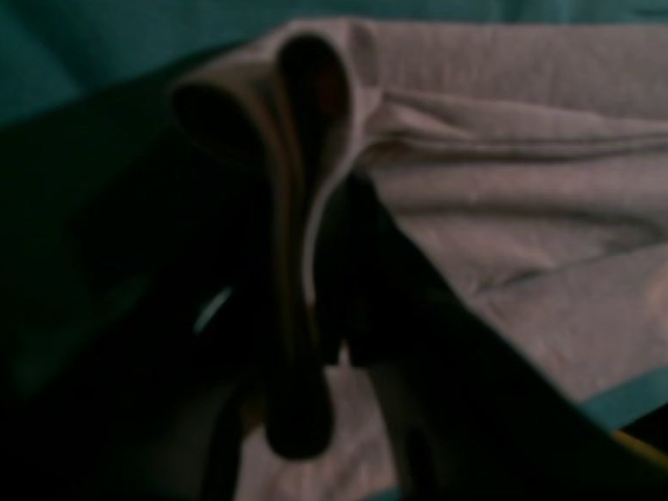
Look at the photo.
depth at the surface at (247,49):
10 cm
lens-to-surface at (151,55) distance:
9 cm
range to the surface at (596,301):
19 cm
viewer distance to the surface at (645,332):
21 cm
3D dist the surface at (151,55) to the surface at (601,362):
20 cm
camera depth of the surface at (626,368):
21 cm
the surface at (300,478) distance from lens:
13 cm
